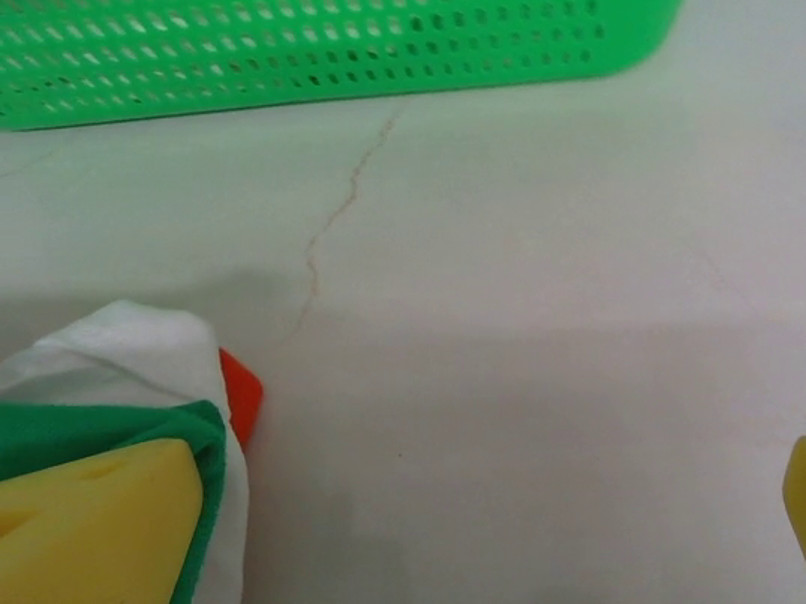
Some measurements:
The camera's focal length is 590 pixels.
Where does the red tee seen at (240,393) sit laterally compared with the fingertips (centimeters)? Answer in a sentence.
The lateral move that lines the hand up with the red tee seen at (240,393) is 6.7 centimeters to the left.
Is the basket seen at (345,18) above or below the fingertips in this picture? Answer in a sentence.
The basket seen at (345,18) appears above the fingertips in the picture.
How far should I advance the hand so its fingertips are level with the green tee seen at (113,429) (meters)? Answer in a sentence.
Counting only the direction the gripper points, the green tee seen at (113,429) is ahead of the jaw tips by 0.008 meters.
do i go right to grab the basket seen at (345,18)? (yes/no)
No
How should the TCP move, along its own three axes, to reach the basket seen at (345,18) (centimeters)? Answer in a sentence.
In the gripper's frame, the offset from the fingertips to the basket seen at (345,18) is 4.6 centimeters to the left, 5.7 centimeters up and 13.3 centimeters forward.
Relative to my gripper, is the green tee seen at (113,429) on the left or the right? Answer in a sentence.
With respect to the fingers, the green tee seen at (113,429) is located on the left.
